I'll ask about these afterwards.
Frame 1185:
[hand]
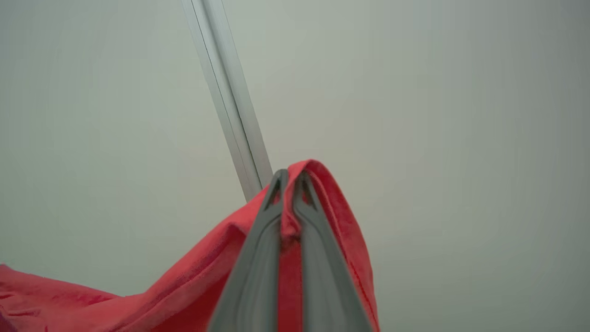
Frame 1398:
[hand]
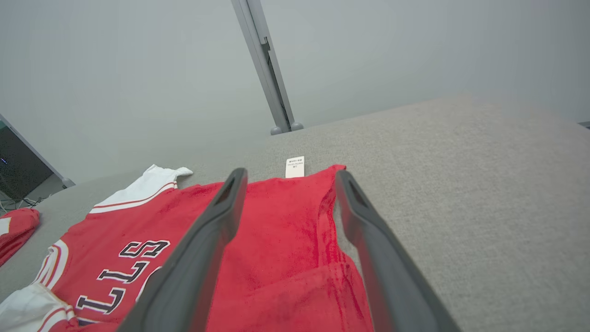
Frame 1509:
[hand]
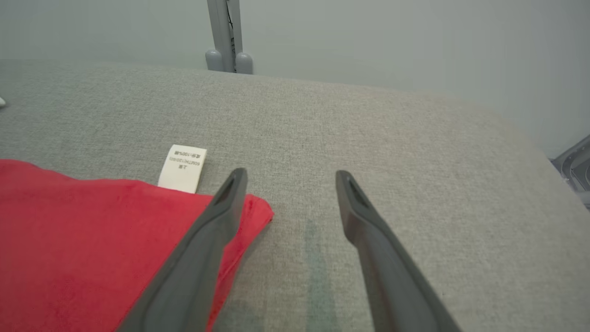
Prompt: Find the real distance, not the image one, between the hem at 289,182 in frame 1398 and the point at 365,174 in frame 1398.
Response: Approx. 9.3 centimeters

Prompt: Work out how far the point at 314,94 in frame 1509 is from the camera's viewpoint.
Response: Approx. 25.1 centimeters

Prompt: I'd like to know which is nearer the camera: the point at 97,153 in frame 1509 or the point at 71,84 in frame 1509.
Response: The point at 97,153 in frame 1509

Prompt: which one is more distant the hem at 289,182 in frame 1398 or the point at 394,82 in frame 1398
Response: The point at 394,82 in frame 1398

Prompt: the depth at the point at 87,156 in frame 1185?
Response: Approx. 47.1 centimeters

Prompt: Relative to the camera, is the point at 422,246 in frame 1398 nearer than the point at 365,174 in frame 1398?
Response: Yep

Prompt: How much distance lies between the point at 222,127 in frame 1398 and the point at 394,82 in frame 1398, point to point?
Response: Approx. 53.8 centimeters

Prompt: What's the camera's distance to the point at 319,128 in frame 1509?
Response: Approx. 20.8 centimeters

